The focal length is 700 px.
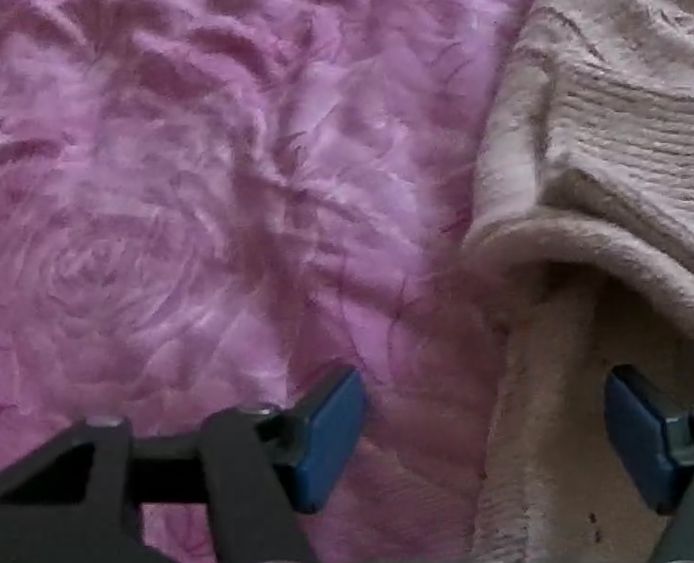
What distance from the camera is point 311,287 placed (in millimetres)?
197

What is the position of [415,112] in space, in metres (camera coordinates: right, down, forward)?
(0.022, -0.057, 0.230)

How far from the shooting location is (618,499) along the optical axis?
0.158m

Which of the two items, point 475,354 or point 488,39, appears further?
point 488,39

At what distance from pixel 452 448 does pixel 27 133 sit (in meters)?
0.201

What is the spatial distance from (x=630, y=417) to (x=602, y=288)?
0.066 meters

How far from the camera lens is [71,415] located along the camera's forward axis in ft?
0.627

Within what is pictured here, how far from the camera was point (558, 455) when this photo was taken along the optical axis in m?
0.160

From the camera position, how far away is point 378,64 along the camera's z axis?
0.244 m

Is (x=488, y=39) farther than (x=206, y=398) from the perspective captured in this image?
Yes

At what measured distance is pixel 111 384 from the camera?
0.637 feet

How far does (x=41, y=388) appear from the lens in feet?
0.644

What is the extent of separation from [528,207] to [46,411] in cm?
15.0

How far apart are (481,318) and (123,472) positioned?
0.121m

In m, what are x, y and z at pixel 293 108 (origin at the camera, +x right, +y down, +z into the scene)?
(-0.020, -0.059, 0.237)

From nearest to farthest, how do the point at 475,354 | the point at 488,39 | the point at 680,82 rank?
the point at 475,354 < the point at 680,82 < the point at 488,39

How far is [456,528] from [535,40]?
0.158m

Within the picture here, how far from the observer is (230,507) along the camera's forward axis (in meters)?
0.079

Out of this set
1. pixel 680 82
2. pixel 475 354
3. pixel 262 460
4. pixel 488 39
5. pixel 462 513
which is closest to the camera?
pixel 262 460

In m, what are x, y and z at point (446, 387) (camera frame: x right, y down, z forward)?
(0.025, 0.028, 0.178)

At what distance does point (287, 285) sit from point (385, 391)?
4.4 centimetres

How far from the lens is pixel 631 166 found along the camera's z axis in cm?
19.0

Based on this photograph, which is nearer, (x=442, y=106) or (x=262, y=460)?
(x=262, y=460)
